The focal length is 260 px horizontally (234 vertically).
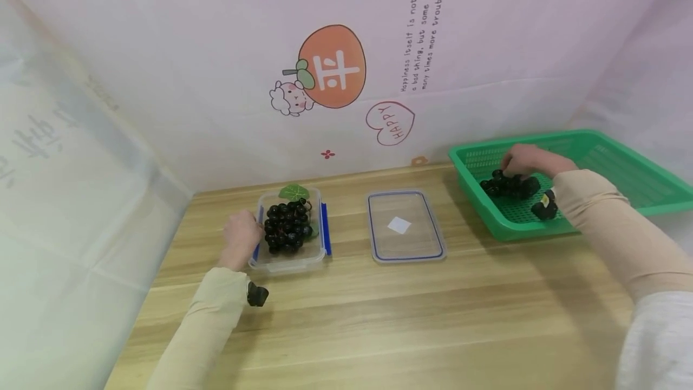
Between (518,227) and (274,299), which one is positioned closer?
(518,227)

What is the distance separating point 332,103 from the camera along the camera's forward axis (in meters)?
0.533

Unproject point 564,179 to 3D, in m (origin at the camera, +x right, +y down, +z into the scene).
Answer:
(0.324, -0.023, 0.371)

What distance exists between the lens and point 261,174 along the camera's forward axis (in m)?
0.694

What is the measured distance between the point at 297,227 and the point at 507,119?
0.582 m

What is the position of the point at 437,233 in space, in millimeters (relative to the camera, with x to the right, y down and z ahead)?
(205, 92, 537)

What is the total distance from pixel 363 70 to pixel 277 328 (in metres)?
0.539

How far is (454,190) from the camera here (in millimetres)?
645

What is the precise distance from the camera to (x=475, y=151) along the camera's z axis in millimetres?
606

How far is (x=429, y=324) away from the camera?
425mm

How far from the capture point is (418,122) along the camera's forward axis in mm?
601

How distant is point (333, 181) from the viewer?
0.700 meters

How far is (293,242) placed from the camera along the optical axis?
52.4 centimetres

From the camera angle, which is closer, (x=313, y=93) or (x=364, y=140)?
(x=313, y=93)

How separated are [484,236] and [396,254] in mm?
194

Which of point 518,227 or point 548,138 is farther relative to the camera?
point 548,138

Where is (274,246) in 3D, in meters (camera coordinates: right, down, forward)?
(-0.134, 0.119, 0.526)

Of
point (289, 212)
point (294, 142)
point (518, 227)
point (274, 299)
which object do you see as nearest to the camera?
point (518, 227)

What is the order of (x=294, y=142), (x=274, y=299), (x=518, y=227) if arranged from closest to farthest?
(x=518, y=227), (x=274, y=299), (x=294, y=142)

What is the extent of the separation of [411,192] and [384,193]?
0.219 feet

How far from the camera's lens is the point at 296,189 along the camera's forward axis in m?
0.580

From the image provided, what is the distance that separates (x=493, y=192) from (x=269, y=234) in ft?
1.591

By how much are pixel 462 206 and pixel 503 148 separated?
178mm
